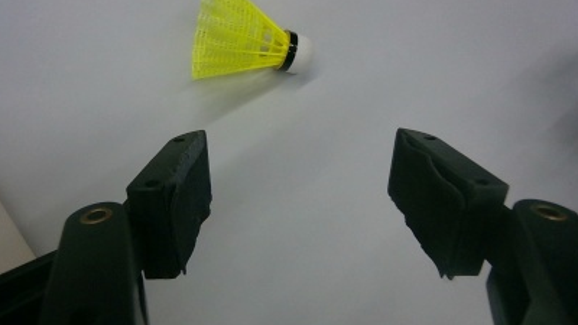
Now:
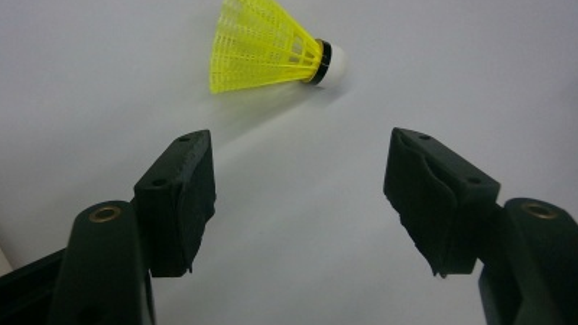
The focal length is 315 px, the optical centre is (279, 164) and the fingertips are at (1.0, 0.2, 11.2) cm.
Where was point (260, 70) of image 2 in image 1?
[236, 57]
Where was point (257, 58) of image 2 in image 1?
[231, 45]
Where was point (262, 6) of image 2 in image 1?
[232, 0]
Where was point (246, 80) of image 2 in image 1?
[223, 67]
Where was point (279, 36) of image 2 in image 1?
[250, 27]
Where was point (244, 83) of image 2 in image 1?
[222, 69]
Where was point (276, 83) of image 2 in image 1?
[250, 69]
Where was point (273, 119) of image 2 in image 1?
[250, 102]
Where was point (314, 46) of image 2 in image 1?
[282, 36]
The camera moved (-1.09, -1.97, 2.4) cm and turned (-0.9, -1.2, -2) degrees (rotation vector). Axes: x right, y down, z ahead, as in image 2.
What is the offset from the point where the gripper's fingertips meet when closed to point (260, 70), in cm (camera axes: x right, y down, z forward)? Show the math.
Match in image 1: (236, 57)
Lens distortion: small
With the camera's turn undone = (236, 57) rotated by (0.9, 1.2, 2) degrees = (246, 50)
Shift in y = 50 − 70 = -20 px
Pixels from centre = 50 − 164 = -114 px
Depth = (focal length × move down − pixels from centre × move ahead) / shift = (315 × (-1.97) − (-114) × 2.4) / (-20) = (-620.55 − (-273.6)) / (-20) = -346.95 / (-20) = 17.3 cm
Right of the camera = (x − centre x) × depth / focal length = (260 − 279) × 17.3 / 315 = -1.0 cm
Down from the camera = (y − centre y) × depth / focal length = (70 − 164) × 17.3 / 315 = -5.2 cm
Offset = (right, down, depth) − fingertips = (-1.0, -5.2, 17.3) − (1.0, 0.2, 11.2) = (-2.0, -5.4, 6.1) cm
Between the fingers? no
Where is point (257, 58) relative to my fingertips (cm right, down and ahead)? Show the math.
Match in image 1: (231, 45)
Lens distortion: small
With the camera's turn undone = (231, 45) rotated by (0.9, 1.2, 2) degrees = (242, 38)
Shift in y = 38 − 58 = -20 px
Pixels from centre = 38 − 164 = -126 px
Depth = (focal length × move down − pixels from centre × move ahead) / shift = (315 × (-1.97) − (-126) × 2.4) / (-20) = (-620.55 − (-302.4)) / (-20) = -318.15 / (-20) = 15.9 cm
Right of the camera = (x − centre x) × depth / focal length = (257 − 279) × 15.9 / 315 = -1.1 cm
Down from the camera = (y − centre y) × depth / focal length = (58 − 164) × 15.9 / 315 = -5.4 cm
Offset = (right, down, depth) − fingertips = (-1.1, -5.4, 15.9) − (1.0, 0.2, 11.2) = (-2.1, -5.6, 4.7) cm
Between the fingers? no
